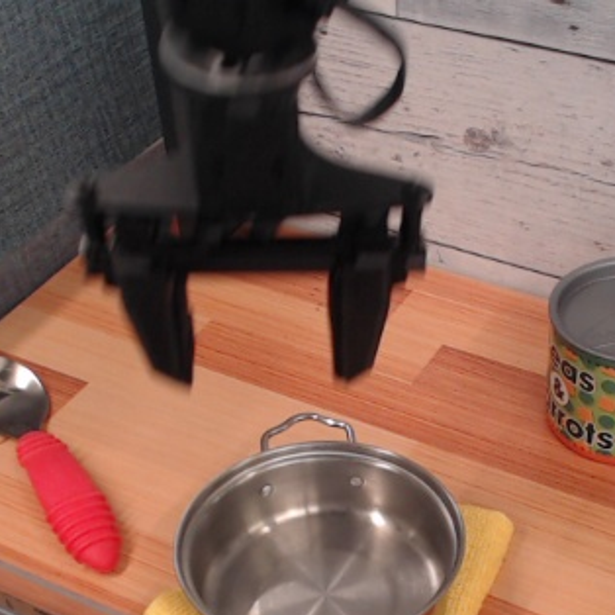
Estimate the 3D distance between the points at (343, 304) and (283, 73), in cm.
7.8
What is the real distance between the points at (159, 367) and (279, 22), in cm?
11.8
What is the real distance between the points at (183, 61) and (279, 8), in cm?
2.8
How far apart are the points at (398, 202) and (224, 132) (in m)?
0.054
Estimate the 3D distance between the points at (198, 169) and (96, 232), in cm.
4.1
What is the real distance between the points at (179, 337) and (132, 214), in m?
0.044
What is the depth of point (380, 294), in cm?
35.5
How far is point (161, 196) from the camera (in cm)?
33.6
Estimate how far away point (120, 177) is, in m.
0.341
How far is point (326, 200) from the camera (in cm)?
33.8
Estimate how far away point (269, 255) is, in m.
0.351
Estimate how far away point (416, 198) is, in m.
0.341
